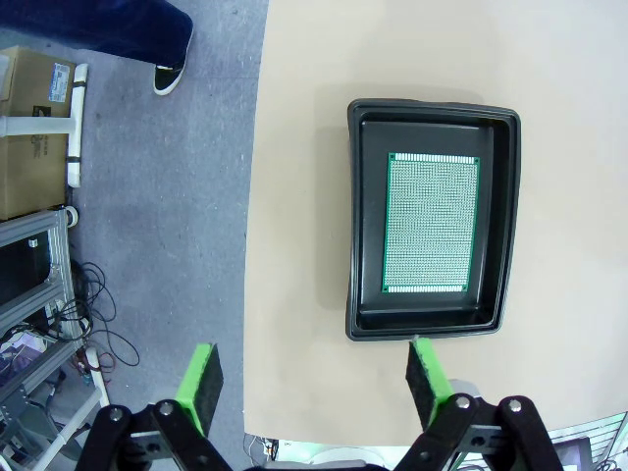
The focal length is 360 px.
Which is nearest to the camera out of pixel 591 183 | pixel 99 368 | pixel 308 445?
pixel 591 183

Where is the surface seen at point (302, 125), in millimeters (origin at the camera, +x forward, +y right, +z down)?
(271, -10, -91)

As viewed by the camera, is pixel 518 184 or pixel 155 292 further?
pixel 155 292

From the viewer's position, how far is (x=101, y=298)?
131.7cm

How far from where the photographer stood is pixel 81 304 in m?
1.268

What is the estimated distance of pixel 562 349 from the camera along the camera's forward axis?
317mm

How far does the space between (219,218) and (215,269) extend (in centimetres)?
19.1

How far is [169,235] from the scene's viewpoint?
4.040 feet

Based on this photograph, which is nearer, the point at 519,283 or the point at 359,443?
the point at 519,283

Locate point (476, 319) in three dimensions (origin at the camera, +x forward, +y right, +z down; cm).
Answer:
(28.7, 14.4, 7.1)

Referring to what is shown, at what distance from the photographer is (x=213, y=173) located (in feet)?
3.830

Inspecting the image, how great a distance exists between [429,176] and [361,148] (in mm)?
64

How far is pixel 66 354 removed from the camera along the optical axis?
1.152 metres

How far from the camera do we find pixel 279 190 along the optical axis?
0.285 m

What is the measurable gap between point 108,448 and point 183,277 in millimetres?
1281

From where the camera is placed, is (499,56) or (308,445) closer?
(499,56)

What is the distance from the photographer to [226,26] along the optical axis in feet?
3.399

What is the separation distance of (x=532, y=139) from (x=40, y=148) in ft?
4.593

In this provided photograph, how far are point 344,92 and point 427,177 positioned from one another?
0.095 metres

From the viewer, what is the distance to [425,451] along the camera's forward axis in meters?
0.076

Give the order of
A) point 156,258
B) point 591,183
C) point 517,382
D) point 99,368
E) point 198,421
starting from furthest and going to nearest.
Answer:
point 99,368, point 156,258, point 517,382, point 591,183, point 198,421

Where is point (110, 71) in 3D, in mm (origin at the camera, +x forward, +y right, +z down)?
(1076, -774, -640)

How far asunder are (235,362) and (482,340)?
121.7cm
